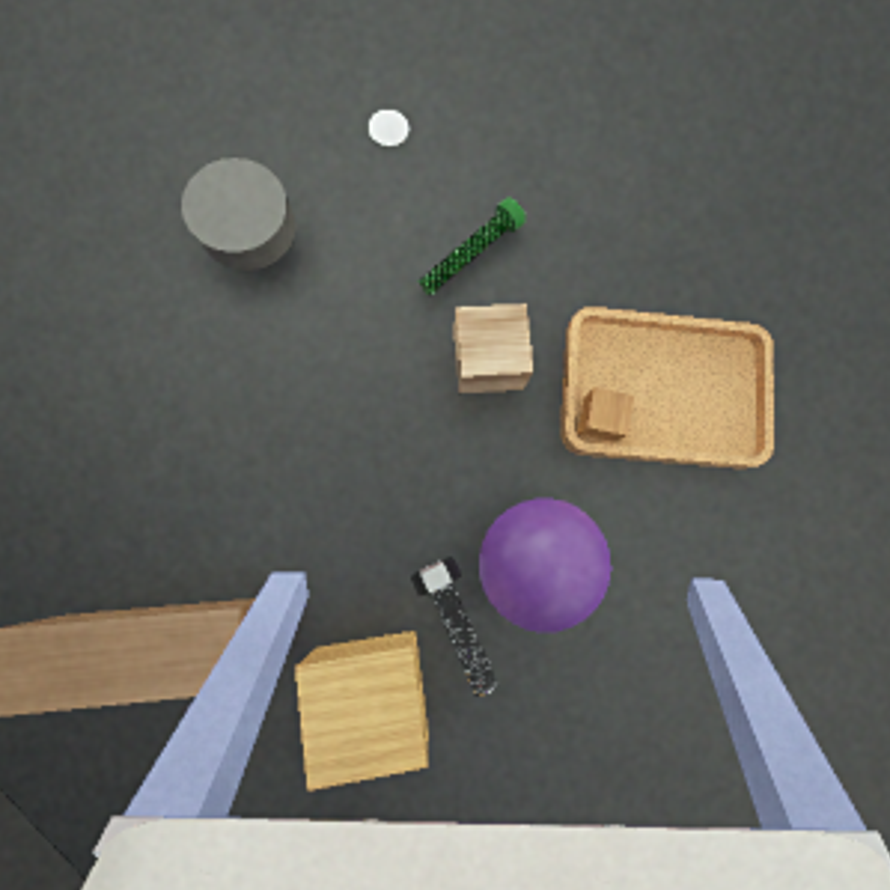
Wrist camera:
To line the hand up with the bolt near <474, 245>, how far left or right, and how far up or down?
Left 0.013 meters; up 0.036 meters
Can you tell how far the cube near <605, 415> is from the camera?
0.287 meters
How much do I need to move up or down, in my own frame, to center the gripper on the block near <361, 709>?
Down 0.102 meters
Which lies nearer to the arm's fingertips, the block near <492, 349> or the tray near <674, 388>?
The block
How far ahead of the fingertips, along the approach axis, is the ball?
0.072 meters
